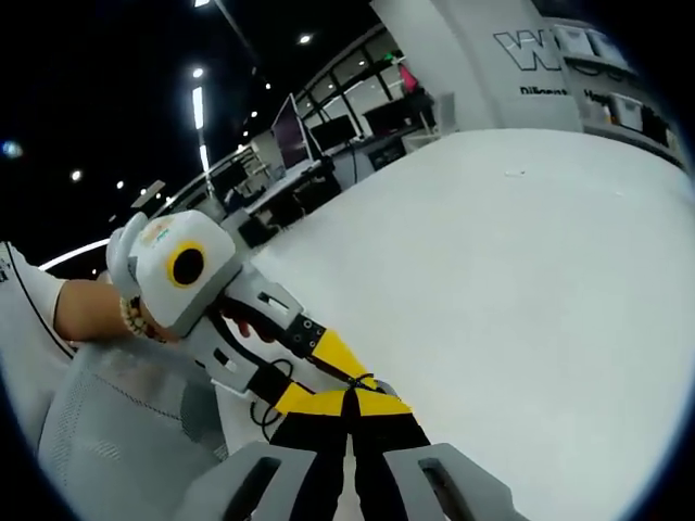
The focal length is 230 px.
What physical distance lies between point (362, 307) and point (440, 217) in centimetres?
18.0

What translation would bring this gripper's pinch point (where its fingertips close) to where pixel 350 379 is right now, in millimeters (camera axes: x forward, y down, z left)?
(9, 3, 4)

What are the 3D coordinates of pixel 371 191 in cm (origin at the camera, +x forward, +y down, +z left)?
(53.9, -20.8, -5.3)

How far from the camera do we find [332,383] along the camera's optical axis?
176 millimetres

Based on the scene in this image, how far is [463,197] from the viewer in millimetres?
325

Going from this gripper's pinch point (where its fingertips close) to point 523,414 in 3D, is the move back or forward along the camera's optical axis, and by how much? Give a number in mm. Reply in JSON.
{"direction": "back", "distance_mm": 36}

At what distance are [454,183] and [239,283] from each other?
15.63 inches

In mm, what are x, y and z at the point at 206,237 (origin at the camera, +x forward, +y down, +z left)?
(123, -24, 90)

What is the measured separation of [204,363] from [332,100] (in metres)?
4.69

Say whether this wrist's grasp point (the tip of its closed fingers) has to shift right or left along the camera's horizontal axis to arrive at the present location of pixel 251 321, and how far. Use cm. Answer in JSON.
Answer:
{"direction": "left", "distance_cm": 8.2}

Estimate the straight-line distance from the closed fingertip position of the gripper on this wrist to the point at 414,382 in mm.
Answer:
49

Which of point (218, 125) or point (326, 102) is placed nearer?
point (218, 125)

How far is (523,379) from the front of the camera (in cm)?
10.6

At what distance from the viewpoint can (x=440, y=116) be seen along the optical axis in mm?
1450

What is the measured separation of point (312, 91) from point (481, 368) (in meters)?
5.08

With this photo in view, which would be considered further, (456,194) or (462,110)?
(462,110)

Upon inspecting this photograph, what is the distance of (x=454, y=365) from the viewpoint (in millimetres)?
142

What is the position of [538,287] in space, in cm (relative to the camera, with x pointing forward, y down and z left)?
(14.8, 1.0, -16.1)

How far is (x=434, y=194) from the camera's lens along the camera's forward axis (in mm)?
374

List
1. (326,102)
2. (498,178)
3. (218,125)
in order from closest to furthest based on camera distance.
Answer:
(498,178)
(218,125)
(326,102)

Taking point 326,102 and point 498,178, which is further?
point 326,102

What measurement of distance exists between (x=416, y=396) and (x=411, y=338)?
52mm

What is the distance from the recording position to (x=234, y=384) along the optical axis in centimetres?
12.0

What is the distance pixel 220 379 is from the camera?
12.1 centimetres

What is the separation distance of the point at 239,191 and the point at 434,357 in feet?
13.71

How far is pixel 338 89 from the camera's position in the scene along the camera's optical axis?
10.187ft

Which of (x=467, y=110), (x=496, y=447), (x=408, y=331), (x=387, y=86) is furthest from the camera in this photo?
(x=387, y=86)
